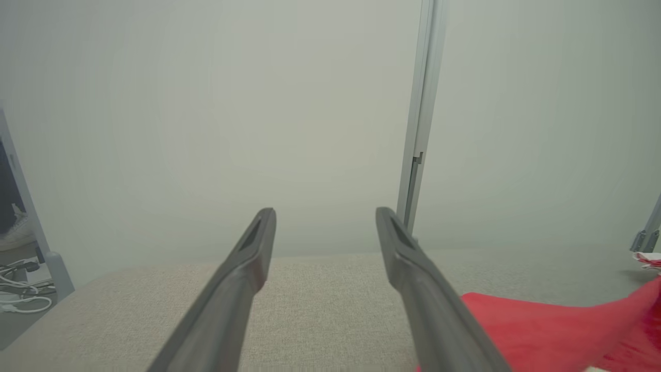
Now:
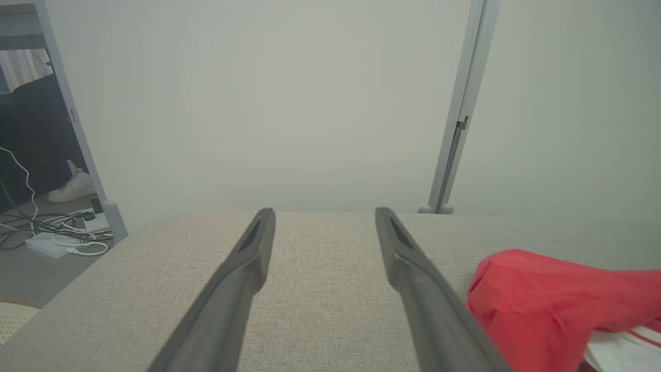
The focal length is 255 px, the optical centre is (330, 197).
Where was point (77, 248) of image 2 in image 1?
[16, 305]
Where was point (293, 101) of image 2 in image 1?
[252, 142]
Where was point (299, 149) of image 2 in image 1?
[261, 189]
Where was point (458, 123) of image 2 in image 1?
[414, 158]
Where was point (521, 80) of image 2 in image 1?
[468, 118]
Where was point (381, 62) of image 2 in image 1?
[338, 104]
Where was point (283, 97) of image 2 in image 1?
[242, 139]
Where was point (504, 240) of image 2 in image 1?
[463, 278]
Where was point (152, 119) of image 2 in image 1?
[101, 164]
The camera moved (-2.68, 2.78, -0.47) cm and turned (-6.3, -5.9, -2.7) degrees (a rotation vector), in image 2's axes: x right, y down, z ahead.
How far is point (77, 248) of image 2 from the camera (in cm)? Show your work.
Same point in image 1: (16, 305)
Lens distortion: too large to triangulate
Depth by eye ~ 90.3 cm
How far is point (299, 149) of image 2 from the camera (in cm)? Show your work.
Same point in image 1: (261, 189)
Lens distortion: small
Without the rotation = (261, 189) rotated by (6.3, 5.9, 2.7) degrees = (289, 159)
Disparity in x = 289 - 299 = -10 px
Pixels from centre = 289 - 330 = -41 px
Depth = (focal length * move right - pixels from centre * move ahead) / disparity = (255 * (-2.68) - (-41) * (-0.47)) / (-10) = (-683.4 - 19.27) / (-10) = -702.67 / (-10) = 70.3 cm
